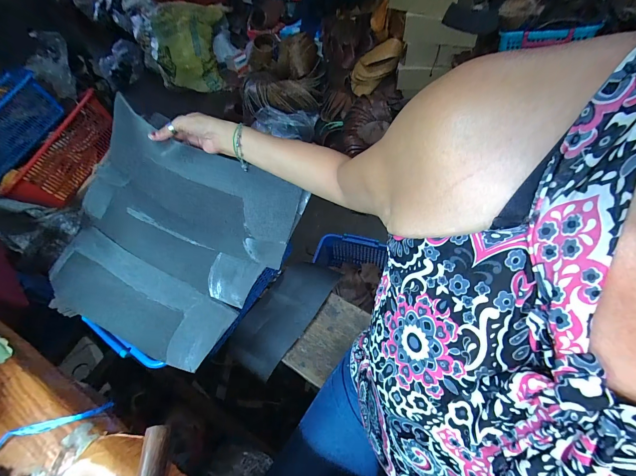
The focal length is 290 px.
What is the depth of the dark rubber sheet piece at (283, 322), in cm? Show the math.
Edges: (321, 266), (244, 366)
Actual size ≈ 31.5 cm
Size in the image = sqrt((321 - 244)^2 + (366 - 266)^2) = 126 px
Depth = focal length * actual size / size in the image = 290 * 31.5 / 126 = 72.5 cm
